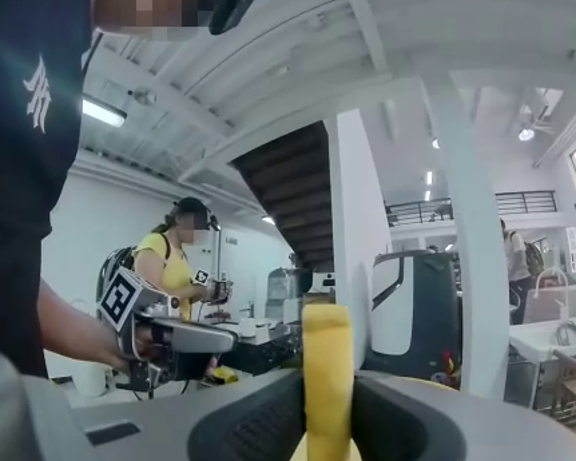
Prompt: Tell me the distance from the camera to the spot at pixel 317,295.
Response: ~1.89 metres

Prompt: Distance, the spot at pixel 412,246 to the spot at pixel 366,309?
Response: ~4.87 metres

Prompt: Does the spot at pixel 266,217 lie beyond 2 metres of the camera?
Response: Yep

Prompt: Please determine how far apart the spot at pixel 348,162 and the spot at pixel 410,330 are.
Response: ~1.52 metres

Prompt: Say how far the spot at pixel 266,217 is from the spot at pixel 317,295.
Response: ~2.61 metres

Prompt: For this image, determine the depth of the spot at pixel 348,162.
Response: ~1.80 metres

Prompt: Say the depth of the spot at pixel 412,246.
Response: ~5.42 metres

